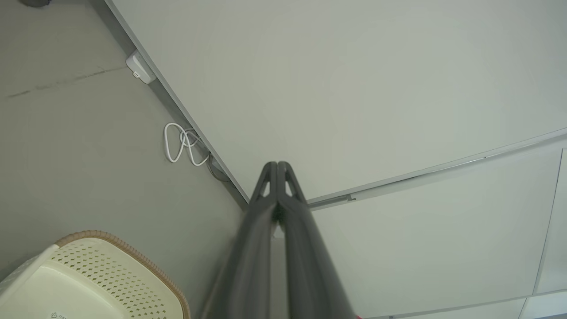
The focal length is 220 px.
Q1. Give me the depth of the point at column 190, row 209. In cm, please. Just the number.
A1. 72.9

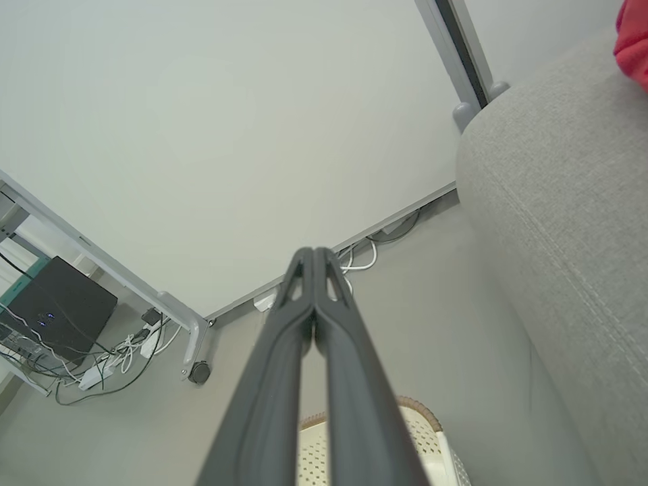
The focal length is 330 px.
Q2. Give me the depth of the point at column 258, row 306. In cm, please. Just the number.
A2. 104.7

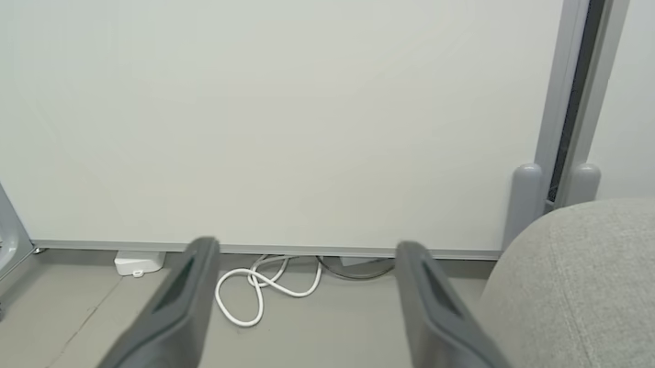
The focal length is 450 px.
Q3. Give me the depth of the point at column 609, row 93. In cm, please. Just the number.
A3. 61.4

